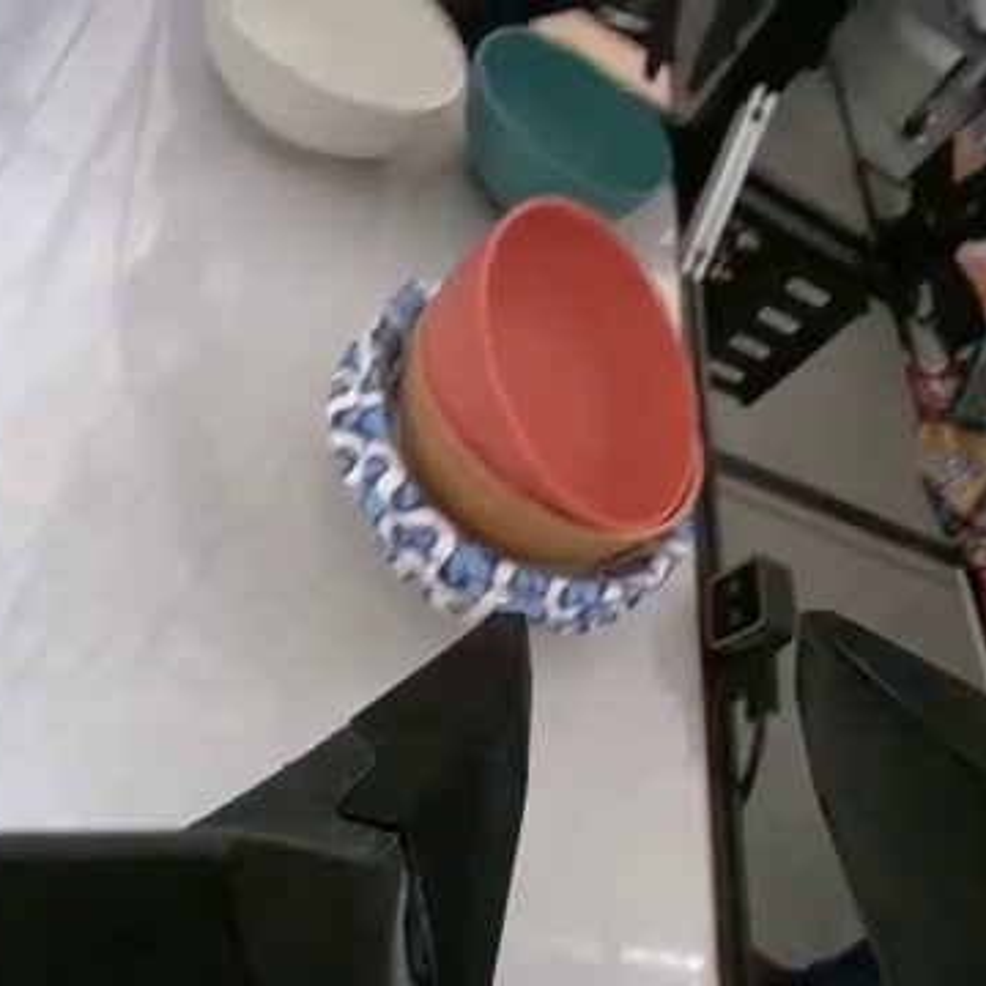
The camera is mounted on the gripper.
Which direction and how far sideways to align the fingertips with the orange bowl @ x=477, y=469?
left 53 mm

How far forward is the orange bowl @ x=477, y=469, measured from the fingertips along where the gripper points?
about 247 mm

